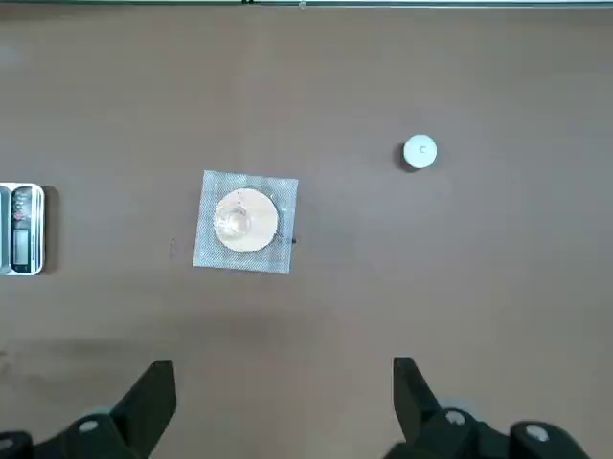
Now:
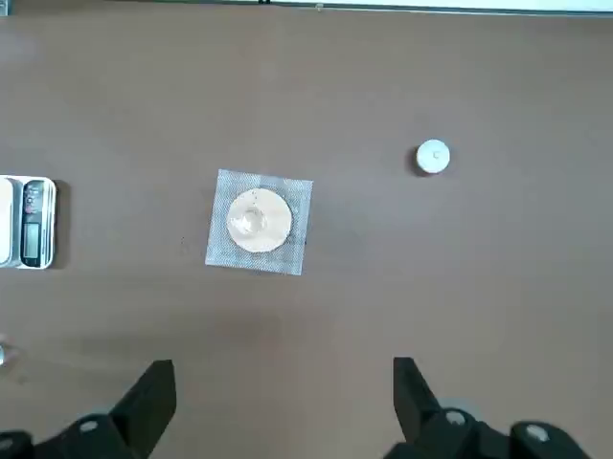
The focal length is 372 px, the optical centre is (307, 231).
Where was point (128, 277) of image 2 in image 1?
[119, 281]
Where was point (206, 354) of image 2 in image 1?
[199, 355]
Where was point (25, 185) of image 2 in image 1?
[13, 192]
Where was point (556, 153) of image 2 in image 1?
[545, 145]
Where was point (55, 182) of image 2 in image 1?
[43, 187]
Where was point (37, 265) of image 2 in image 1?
[28, 271]
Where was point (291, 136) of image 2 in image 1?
[278, 135]
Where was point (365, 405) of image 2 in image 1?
[359, 403]
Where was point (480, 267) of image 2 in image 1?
[471, 261]
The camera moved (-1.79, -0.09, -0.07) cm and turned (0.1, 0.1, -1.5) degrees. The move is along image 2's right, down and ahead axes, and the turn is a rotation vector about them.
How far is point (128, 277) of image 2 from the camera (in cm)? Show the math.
In image 1: (119, 281)
Lens distortion: small
Without the rotation = (119, 281) rotated by (-0.1, -0.1, 1.5) degrees = (117, 277)
Shift in x = 117 − 128 = -11 px
Pixels from centre = 117 − 307 = -190 px
Depth = (focal length × move right − pixels from centre × move ahead) / shift = (372 × (-1.79) − (-190) × (-0.07)) / (-11) = (-665.88 − 13.3) / (-11) = -679.18 / (-11) = 61.7 cm
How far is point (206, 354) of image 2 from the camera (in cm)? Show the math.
In image 1: (199, 355)
Lens distortion: small
Without the rotation = (199, 355) rotated by (-0.1, -0.1, 1.5) degrees = (195, 353)
Shift in x = 195 − 206 = -11 px
Pixels from centre = 195 − 307 = -112 px
Depth = (focal length × move right − pixels from centre × move ahead) / shift = (372 × (-1.79) − (-112) × (-0.07)) / (-11) = (-665.88 − 7.84) / (-11) = -673.72 / (-11) = 61.2 cm
